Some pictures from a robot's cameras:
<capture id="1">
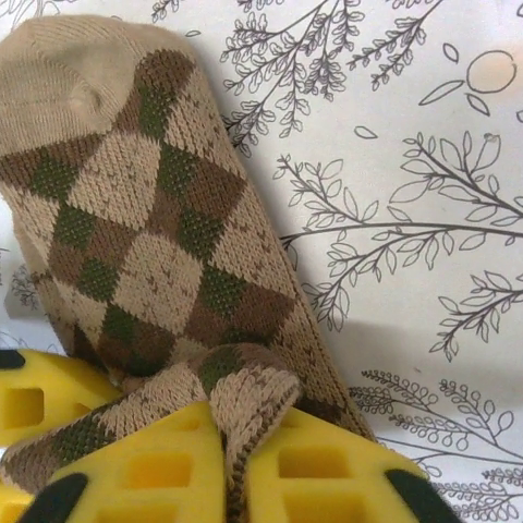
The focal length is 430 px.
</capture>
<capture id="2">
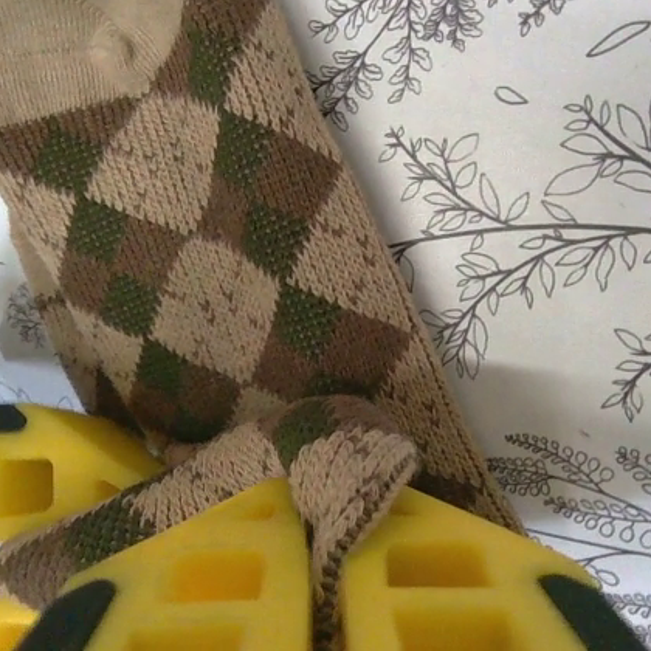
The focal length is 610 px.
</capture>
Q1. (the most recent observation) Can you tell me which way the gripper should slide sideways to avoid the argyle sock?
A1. Right

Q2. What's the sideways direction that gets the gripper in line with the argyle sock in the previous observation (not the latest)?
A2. Left

